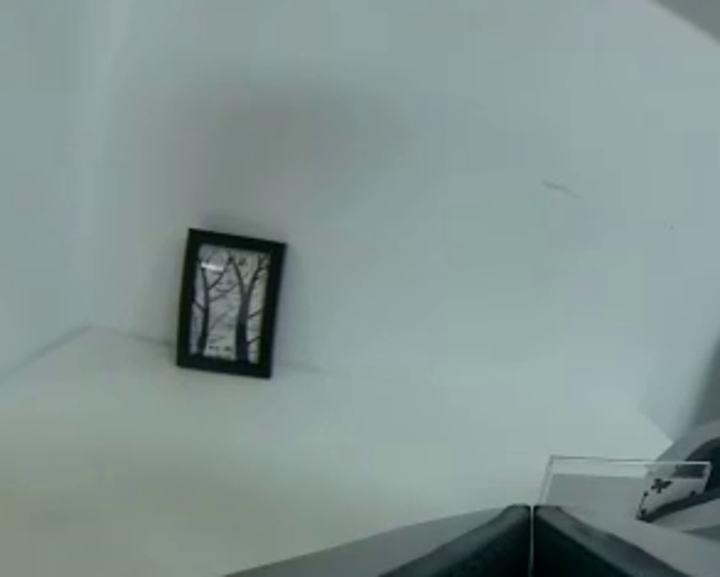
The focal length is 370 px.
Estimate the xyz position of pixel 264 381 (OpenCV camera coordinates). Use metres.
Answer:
(-0.112, 0.103, 0.445)

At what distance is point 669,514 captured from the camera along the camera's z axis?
104mm

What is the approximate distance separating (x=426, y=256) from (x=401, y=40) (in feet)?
0.794

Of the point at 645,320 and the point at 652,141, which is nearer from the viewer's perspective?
the point at 652,141

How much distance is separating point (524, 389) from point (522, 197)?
9.89 inches

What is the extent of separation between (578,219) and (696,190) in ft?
0.618

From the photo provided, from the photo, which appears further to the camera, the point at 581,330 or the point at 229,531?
the point at 581,330

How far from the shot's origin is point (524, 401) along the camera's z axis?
0.447 meters

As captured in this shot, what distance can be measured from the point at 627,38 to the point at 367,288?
1.456ft

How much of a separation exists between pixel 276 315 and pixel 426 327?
0.173 metres

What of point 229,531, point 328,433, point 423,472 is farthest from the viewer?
point 328,433

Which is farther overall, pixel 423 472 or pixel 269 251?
pixel 269 251

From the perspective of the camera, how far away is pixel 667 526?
0.100m

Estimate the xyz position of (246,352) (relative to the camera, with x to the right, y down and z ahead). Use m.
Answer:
(-0.129, 0.069, 0.447)

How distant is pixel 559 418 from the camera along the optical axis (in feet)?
1.398

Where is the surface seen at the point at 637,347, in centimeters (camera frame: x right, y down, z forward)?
(37.5, 7.9, 40.8)

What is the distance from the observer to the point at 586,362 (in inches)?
16.72

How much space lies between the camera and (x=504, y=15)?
14.00 inches

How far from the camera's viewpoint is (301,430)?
36.8 cm

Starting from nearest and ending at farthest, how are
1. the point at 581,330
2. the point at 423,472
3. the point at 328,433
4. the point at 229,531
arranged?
the point at 229,531, the point at 423,472, the point at 328,433, the point at 581,330

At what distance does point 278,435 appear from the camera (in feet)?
1.167

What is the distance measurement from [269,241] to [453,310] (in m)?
0.223

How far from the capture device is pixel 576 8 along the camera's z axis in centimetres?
33.6
